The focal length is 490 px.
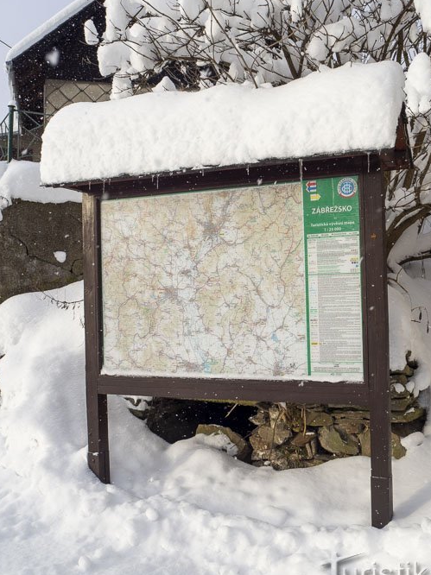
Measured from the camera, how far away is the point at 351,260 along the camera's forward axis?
323 cm

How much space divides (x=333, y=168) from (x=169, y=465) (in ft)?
8.93

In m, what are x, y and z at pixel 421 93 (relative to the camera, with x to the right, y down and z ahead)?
(1.34, -1.27, 3.12)

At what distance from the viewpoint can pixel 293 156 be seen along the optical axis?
3059mm

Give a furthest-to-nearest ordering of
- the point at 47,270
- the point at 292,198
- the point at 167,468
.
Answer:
the point at 47,270, the point at 167,468, the point at 292,198

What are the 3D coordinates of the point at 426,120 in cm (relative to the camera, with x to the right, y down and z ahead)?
(178, -141, 402)

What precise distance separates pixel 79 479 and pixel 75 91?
8.53 m

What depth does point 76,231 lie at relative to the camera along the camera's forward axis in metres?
6.62

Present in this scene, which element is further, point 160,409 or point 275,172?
point 160,409

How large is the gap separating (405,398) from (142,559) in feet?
7.87

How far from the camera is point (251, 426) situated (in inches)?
187

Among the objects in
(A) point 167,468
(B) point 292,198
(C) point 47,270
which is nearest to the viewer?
(B) point 292,198

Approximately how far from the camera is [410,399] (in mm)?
4076

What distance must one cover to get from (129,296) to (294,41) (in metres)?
2.78

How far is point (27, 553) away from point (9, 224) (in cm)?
440

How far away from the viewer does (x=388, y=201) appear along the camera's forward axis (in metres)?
4.59

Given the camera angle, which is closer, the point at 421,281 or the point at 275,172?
the point at 275,172

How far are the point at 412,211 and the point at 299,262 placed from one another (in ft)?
6.85

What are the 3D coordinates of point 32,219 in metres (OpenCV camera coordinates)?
(-2.37, -0.88, 6.52)

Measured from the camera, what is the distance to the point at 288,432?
4.24 meters

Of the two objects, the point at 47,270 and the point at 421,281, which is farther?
the point at 47,270

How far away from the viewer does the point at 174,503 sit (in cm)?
349

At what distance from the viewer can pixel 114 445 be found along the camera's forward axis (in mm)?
4287
